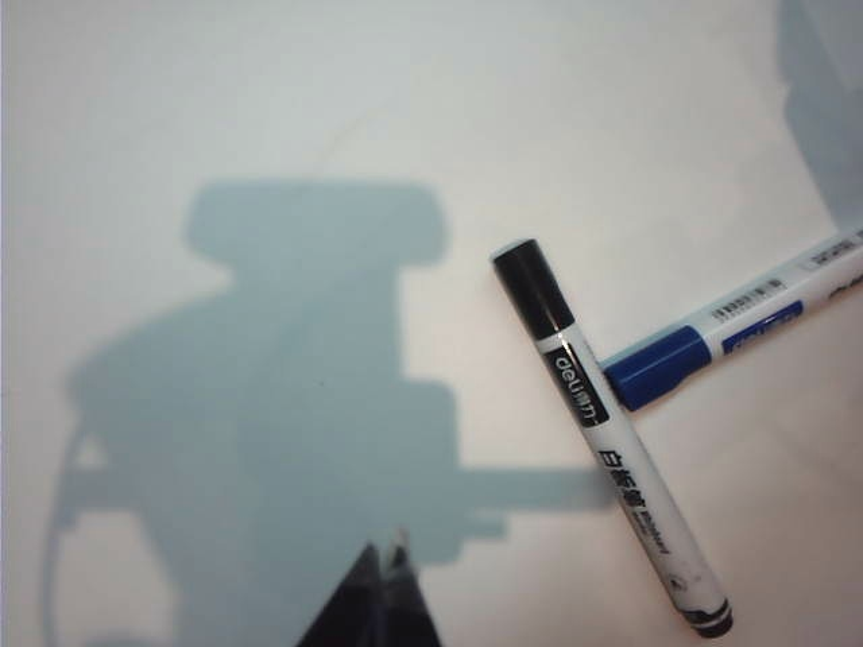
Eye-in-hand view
**Quick sanity check: is the black marker at pixel (599, 446) closer than 2 inches to the end effector tips? Yes or no?**
No.

